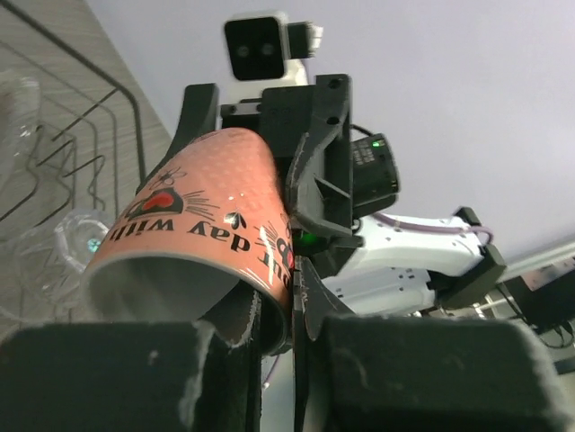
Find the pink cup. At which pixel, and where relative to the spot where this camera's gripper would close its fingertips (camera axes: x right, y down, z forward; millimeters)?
[198, 225], offset (-24, -16, -42)

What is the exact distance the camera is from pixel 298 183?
0.144 metres

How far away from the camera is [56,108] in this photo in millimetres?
472

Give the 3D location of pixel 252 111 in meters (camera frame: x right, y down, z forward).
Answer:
(-0.025, -0.073, 0.241)

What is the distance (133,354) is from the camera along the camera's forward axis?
0.106 feet

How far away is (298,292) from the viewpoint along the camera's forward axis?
0.335ft

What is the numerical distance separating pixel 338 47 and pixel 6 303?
64.7cm

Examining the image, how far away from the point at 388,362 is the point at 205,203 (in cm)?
9.4

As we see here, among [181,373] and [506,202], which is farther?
[506,202]

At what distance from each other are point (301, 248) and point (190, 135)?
0.539 ft

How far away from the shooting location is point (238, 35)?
0.788 ft

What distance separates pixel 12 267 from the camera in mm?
336

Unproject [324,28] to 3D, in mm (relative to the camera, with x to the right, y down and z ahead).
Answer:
(70, -361, 669)

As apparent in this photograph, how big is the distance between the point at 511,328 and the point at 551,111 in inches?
31.74

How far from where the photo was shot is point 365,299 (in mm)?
503

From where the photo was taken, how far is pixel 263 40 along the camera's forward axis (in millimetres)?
241

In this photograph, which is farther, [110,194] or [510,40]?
[510,40]

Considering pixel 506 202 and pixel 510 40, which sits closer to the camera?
pixel 510 40
